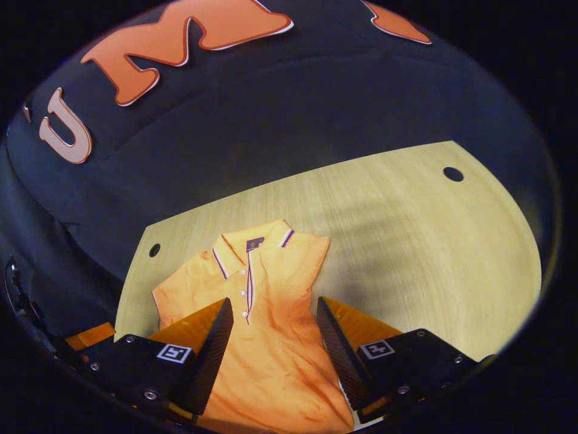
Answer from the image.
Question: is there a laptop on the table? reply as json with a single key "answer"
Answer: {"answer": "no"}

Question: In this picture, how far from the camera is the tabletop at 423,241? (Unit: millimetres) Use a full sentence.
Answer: The tabletop at 423,241 lies at roughly 256 mm from the camera.

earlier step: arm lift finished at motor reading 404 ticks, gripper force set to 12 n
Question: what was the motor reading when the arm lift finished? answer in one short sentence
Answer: the motor reading was 404 ticks when the arm lift finished.

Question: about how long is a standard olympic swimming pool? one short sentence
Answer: an olympic swimming pool is 50 metres long.

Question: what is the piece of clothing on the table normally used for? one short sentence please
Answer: it's worn on the upper body as a casual top.

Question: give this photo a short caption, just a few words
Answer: gripper over an orange polo shirt

